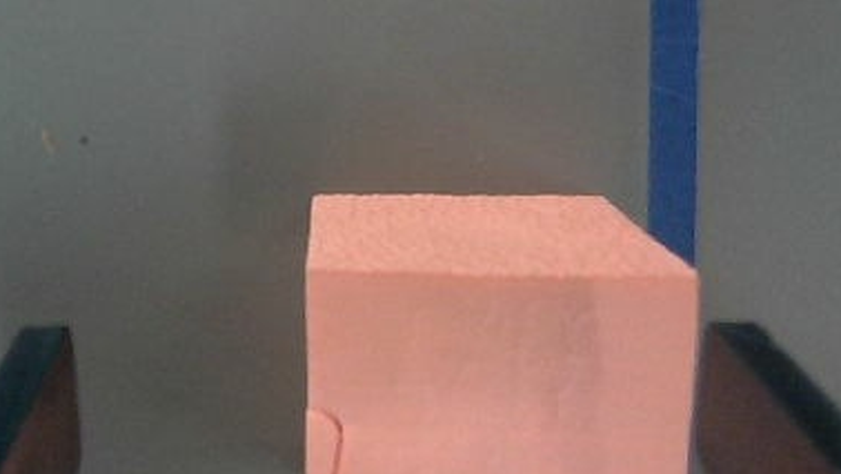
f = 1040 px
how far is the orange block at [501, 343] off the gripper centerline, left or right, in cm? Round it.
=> right: 2 centimeters
